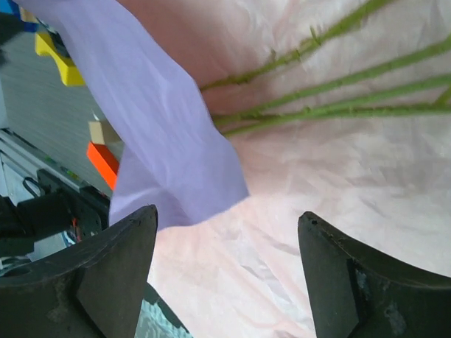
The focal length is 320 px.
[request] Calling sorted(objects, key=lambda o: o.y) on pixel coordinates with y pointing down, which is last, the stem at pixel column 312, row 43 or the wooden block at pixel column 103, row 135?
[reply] The wooden block.
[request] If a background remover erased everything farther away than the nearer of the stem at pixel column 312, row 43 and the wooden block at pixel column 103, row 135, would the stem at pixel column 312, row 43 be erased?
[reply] No.
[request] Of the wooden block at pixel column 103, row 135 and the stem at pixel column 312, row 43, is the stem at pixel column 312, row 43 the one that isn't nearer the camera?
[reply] No.
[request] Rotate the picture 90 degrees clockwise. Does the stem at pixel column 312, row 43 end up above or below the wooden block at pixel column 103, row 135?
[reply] Below.
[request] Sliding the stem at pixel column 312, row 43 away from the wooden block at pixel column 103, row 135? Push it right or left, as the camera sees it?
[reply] Right.
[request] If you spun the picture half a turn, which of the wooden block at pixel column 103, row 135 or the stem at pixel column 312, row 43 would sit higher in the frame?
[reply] The wooden block.
